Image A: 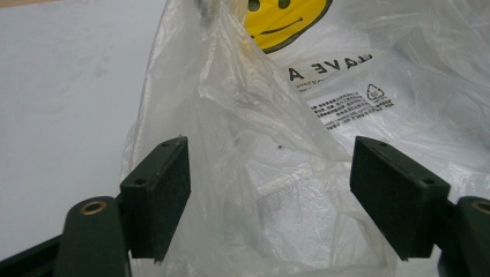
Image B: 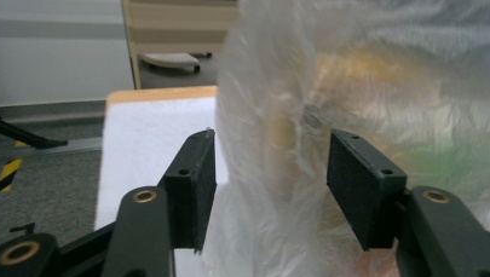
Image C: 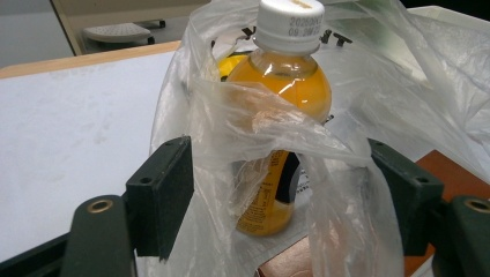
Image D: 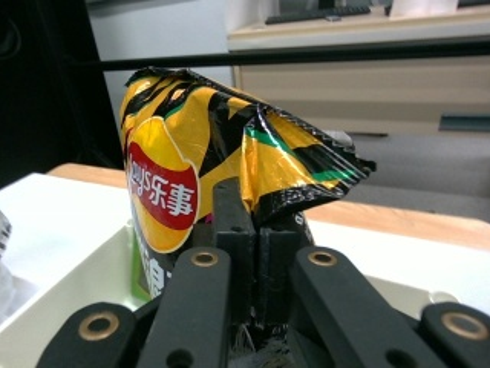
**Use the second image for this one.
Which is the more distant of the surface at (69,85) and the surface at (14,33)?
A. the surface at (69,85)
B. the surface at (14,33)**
A.

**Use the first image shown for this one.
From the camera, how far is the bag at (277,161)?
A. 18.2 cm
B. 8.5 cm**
A.

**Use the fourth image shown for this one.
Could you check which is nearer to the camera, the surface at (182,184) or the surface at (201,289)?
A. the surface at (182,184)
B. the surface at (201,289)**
B.

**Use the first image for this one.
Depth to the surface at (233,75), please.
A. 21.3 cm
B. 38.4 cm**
A.

